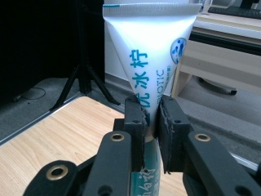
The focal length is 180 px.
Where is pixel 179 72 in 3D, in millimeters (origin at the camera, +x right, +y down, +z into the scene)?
(408, -212, 1457)

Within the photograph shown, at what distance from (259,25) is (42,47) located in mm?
1524

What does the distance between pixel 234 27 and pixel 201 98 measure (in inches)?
30.80

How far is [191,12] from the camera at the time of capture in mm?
79

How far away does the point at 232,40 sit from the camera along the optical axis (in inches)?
33.24

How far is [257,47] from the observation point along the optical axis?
2.561 feet

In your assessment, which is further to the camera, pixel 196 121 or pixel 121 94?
pixel 121 94

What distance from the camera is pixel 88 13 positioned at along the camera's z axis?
1.290 metres

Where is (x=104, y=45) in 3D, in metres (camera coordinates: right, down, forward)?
(-0.215, -0.421, 1.445)

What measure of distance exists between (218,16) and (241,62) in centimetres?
34.0

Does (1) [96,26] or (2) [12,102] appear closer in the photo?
(1) [96,26]

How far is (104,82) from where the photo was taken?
1648 mm

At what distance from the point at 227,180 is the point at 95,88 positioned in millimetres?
1727

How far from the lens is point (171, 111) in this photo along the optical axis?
8.5 cm

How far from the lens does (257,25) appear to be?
3.278 ft

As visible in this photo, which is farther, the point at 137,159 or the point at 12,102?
the point at 12,102

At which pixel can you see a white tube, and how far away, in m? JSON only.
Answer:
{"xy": [148, 49], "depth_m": 0.081}

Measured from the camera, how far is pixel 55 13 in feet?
4.646
